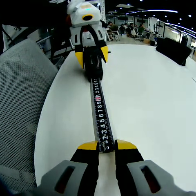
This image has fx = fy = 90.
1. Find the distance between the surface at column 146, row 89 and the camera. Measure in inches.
7.6
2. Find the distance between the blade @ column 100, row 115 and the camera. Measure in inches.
5.8
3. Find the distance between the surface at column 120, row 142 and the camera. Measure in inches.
3.6
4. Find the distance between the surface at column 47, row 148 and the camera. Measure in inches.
4.8
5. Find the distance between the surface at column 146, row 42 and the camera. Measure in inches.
122.2
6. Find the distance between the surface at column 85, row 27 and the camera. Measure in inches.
7.2
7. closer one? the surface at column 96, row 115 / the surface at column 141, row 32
surface at column 96, row 115
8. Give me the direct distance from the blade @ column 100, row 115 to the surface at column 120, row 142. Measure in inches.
2.5
